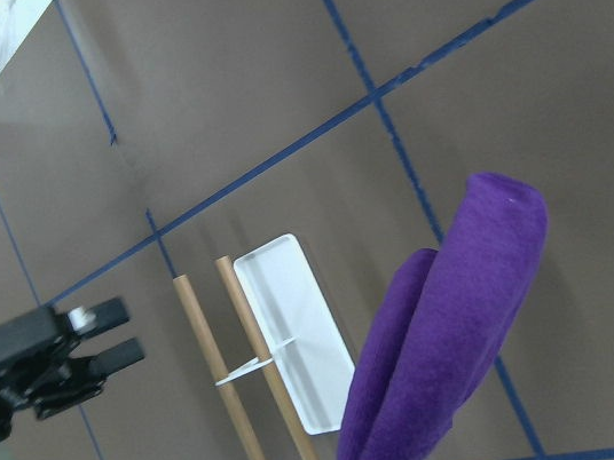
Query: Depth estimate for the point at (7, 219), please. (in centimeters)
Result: Around 103.2cm.
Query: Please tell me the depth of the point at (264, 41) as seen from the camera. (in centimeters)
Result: Around 61.2cm.
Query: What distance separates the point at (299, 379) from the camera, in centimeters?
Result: Around 67.8cm.
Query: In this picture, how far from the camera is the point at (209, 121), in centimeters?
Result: Around 68.4cm.
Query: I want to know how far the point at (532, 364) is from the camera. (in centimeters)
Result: Around 50.8cm.
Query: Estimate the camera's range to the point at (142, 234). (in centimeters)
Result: Around 80.5cm.
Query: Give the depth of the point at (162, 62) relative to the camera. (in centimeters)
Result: Around 71.0cm.
